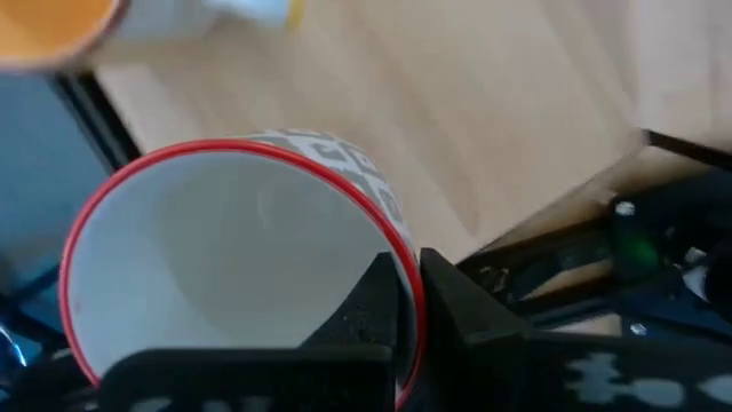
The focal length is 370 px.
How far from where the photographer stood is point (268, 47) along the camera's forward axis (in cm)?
21.5

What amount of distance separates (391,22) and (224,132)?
0.400ft

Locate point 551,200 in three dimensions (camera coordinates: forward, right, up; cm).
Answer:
(21.2, 10.7, 0.3)

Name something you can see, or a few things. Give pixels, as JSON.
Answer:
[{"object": "red-rimmed mug", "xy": [217, 252]}]

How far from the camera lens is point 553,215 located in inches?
10.11

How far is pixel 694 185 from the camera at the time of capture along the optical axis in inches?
9.16

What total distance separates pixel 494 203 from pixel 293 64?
14.1cm

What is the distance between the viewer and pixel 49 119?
24.6 centimetres

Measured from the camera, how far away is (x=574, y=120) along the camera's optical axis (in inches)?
7.76

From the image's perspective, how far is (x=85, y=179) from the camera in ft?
0.853

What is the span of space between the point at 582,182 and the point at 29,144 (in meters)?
0.357

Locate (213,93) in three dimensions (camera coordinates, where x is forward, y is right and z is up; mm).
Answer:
(230, -95, 71)

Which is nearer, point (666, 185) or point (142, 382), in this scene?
point (142, 382)

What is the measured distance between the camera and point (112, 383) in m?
0.038

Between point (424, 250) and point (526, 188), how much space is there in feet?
0.437

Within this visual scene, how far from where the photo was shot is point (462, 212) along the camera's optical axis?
0.710 ft

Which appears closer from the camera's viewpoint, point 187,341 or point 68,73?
point 187,341

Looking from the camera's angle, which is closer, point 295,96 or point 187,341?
point 187,341
